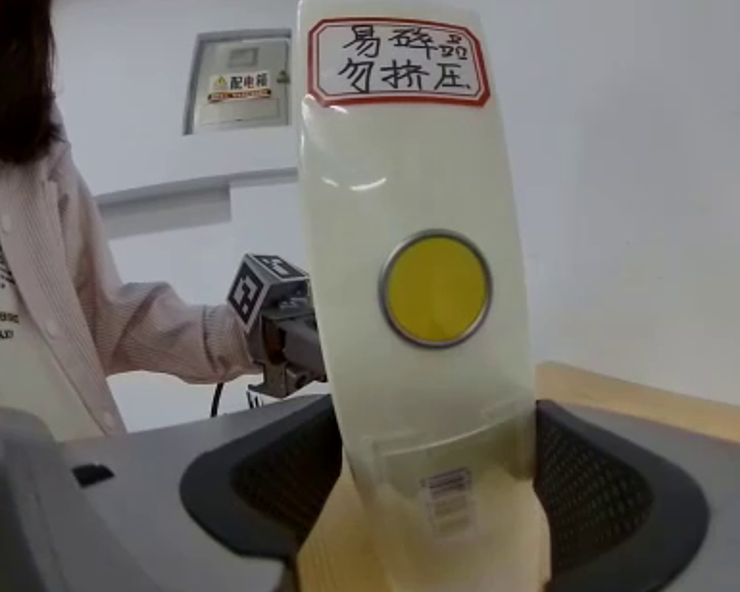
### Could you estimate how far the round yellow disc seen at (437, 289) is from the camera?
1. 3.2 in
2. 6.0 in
1

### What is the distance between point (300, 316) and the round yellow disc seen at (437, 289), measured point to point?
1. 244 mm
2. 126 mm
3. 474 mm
1

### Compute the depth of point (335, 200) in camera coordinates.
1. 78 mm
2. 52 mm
1

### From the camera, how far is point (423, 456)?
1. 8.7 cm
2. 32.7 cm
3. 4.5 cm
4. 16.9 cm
1

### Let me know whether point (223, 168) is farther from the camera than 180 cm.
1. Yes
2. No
2

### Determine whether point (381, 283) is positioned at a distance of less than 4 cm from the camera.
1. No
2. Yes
1

